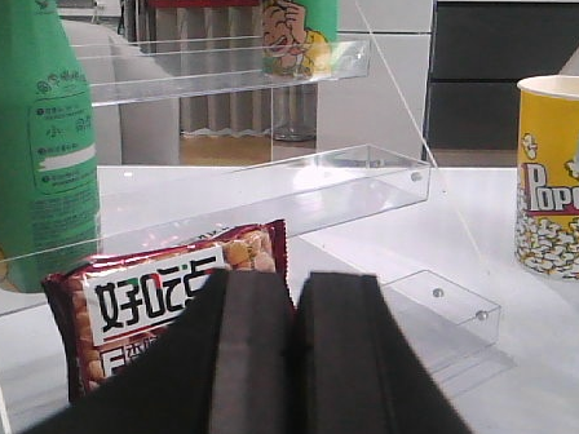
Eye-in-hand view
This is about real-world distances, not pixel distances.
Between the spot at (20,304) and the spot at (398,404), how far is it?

321 mm

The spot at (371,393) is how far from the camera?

81 mm

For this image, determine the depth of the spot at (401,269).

629 mm

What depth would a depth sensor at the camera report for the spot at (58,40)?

338 mm

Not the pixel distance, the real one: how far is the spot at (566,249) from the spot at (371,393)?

566 mm

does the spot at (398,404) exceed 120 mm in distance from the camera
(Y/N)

N

